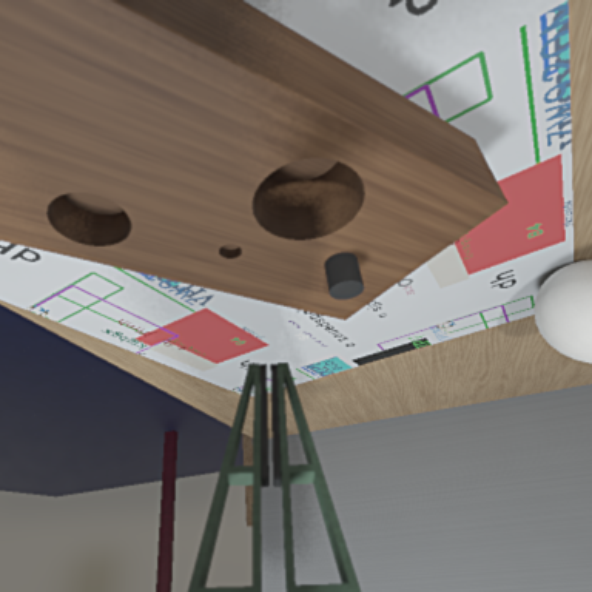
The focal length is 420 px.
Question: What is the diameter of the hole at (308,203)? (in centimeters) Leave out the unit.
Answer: 4

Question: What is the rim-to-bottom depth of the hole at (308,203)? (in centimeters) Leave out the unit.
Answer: 3

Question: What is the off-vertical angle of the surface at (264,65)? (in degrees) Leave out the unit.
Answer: 0

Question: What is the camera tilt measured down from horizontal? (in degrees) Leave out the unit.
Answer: 32

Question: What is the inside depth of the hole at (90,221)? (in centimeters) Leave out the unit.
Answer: 2

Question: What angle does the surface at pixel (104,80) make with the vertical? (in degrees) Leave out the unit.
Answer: 90

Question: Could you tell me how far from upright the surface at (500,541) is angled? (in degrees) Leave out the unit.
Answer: 0

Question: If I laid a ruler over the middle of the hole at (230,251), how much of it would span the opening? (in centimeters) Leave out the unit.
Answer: 1

